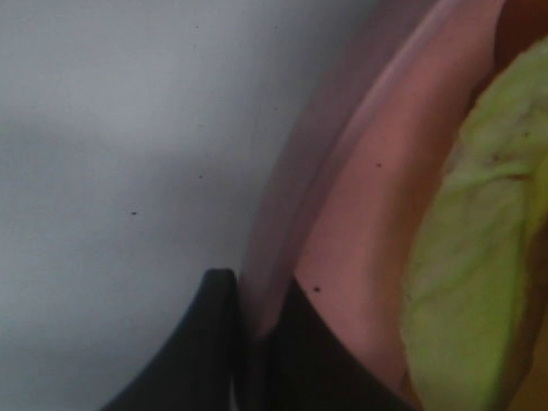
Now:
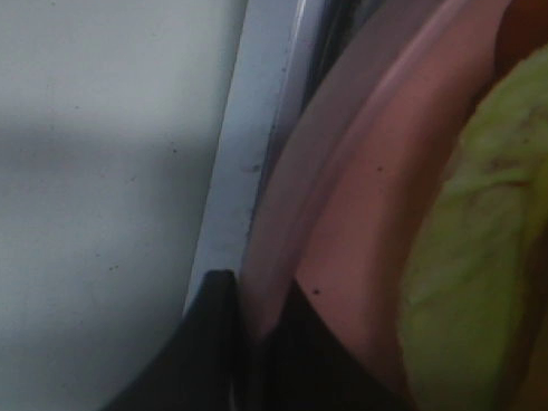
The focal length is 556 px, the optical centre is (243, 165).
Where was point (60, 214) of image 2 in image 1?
[255, 185]
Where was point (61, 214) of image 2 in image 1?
[255, 185]
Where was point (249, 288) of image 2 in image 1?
on the gripper
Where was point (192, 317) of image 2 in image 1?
on the gripper
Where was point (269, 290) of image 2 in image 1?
on the gripper
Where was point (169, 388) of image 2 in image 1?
on the gripper
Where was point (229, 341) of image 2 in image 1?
on the gripper
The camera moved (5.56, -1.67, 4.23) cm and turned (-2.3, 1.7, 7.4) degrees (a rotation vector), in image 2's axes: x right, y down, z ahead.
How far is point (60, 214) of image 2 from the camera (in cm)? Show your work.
Match in image 1: (255, 185)
Lens distortion: small
Corrected for the turn = (255, 185) rotated by (2.3, -1.7, -7.4) degrees = (240, 162)
Parallax in x = 240 - 60 = 180 px
Pixels from centre = 240 - 243 = -3 px
Depth = (focal length * move right - pixels from centre * move ahead) / parallax = (556 * 5.56 - (-3) * 4.23) / 180 = (3091.36 - (-12.69)) / 180 = 3104.05 / 180 = 17.2 cm
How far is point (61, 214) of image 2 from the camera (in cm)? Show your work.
Match in image 1: (255, 185)
Lens distortion: small
Corrected for the turn = (255, 185) rotated by (2.3, -1.7, -7.4) degrees = (240, 162)
Parallax in x = 240 - 61 = 179 px
Pixels from centre = 240 - 243 = -3 px
Depth = (focal length * move right - pixels from centre * move ahead) / parallax = (556 * 5.56 - (-3) * 4.23) / 179 = (3091.36 - (-12.69)) / 179 = 3104.05 / 179 = 17.3 cm
